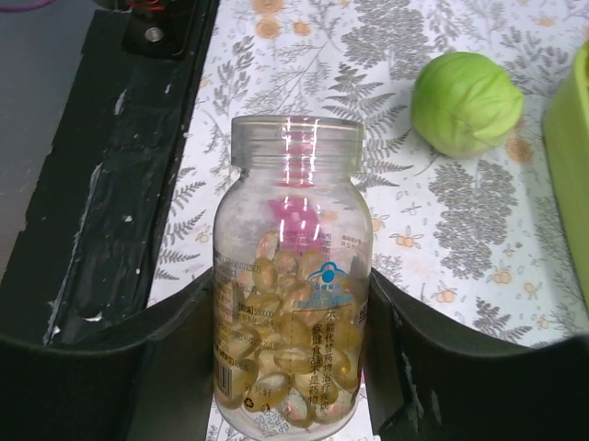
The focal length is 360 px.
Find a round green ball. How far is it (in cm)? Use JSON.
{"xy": [465, 101], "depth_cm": 29.5}
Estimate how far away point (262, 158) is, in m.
0.10
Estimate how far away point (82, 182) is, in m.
0.35
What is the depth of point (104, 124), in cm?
36.8
